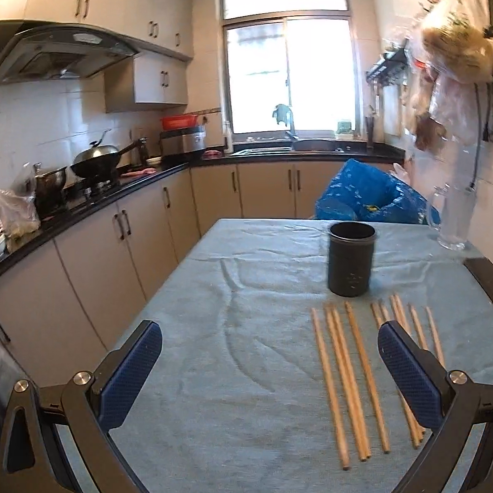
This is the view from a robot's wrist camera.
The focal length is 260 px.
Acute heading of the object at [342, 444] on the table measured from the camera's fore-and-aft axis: 6 degrees
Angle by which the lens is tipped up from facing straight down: 63 degrees
